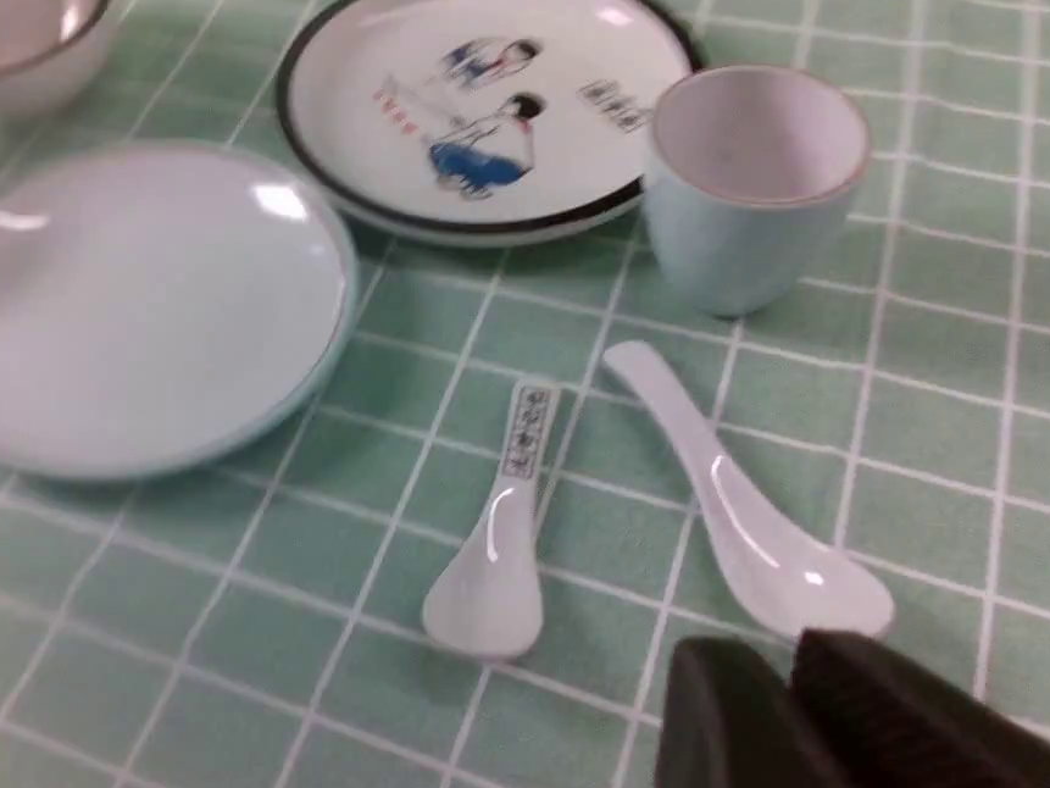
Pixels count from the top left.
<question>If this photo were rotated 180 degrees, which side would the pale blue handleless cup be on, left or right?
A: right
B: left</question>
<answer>B</answer>
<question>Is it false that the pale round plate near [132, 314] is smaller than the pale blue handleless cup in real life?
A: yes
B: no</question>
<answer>A</answer>
